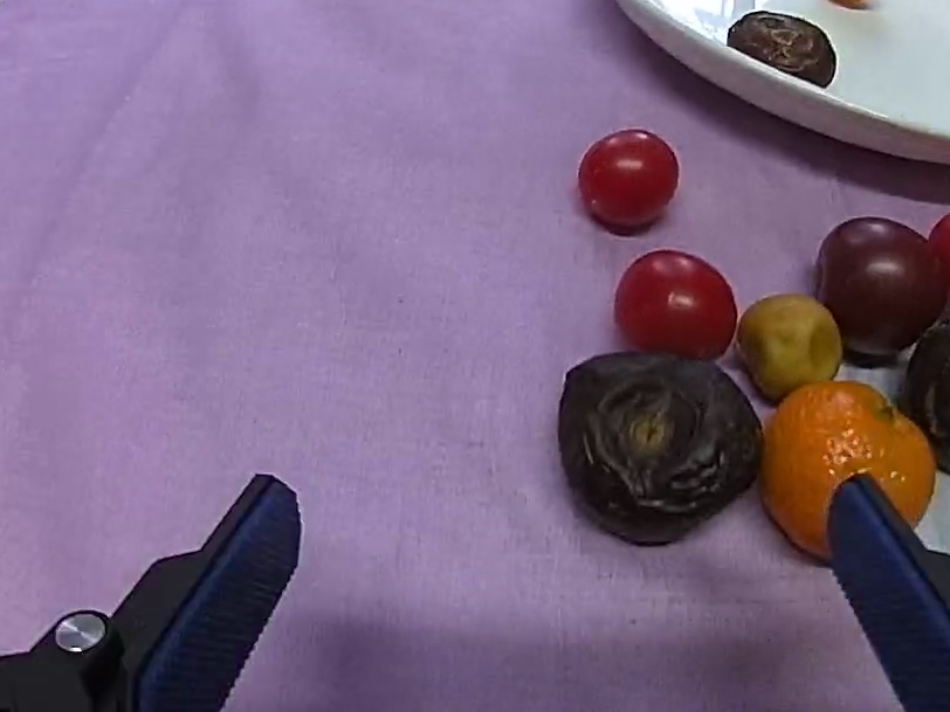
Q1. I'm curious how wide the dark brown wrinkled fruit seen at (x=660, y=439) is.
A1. 4.4cm.

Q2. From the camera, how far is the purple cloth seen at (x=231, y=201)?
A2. 20.8cm.

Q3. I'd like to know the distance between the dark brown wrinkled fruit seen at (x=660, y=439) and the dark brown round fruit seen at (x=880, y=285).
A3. 7.7cm.

